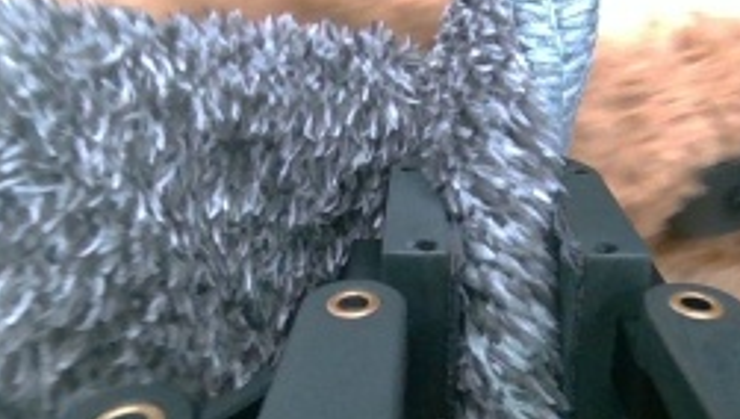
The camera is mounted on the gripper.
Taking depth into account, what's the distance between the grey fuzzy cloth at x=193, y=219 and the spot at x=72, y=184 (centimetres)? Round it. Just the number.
2
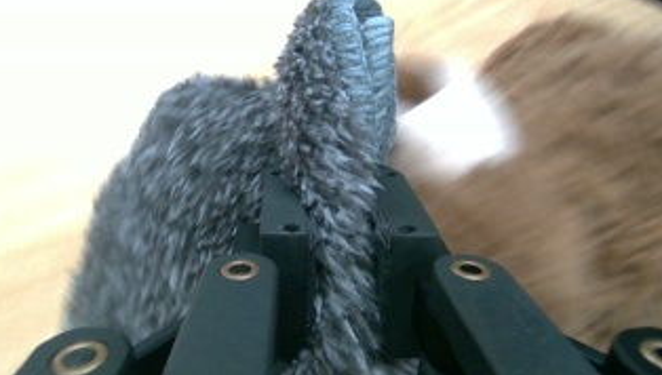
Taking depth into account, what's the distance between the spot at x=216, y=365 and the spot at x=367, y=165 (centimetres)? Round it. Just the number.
6
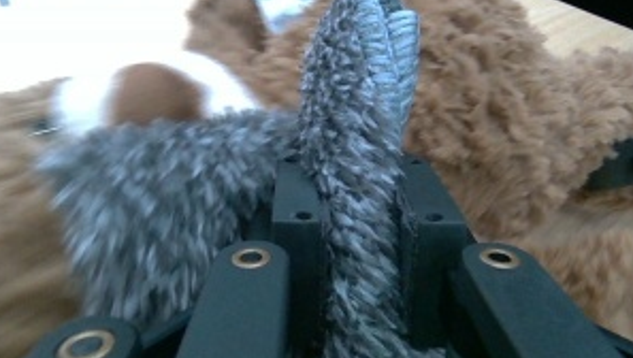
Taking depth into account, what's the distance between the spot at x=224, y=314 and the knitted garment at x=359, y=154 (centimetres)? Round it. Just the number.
5
